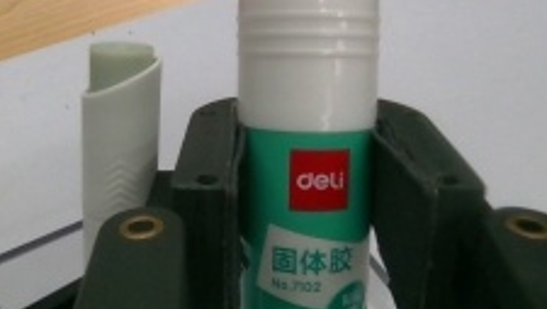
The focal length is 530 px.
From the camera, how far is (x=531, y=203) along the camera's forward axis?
9.57 inches

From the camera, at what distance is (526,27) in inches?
13.26

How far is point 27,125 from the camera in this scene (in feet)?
0.786

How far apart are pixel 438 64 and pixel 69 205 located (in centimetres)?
21.1

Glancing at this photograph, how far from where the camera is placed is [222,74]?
0.276 m

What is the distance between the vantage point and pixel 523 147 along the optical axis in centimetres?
26.6

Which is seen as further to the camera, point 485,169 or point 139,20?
point 139,20

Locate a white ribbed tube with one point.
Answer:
(122, 142)

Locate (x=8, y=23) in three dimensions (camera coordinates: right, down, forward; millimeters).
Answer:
(-165, -82, 316)

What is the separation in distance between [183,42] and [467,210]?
0.795 ft

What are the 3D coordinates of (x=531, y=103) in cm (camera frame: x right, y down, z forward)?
(13.9, -2.8, 28.9)

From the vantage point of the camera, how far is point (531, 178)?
0.831ft

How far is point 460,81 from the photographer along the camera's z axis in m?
0.295

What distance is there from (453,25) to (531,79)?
58 millimetres

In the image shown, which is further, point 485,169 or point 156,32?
point 156,32

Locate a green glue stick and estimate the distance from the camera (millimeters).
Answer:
[307,66], 79 millimeters

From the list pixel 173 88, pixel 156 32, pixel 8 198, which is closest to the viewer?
pixel 8 198

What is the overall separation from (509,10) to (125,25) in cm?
24.7

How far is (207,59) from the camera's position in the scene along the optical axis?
28.3 centimetres
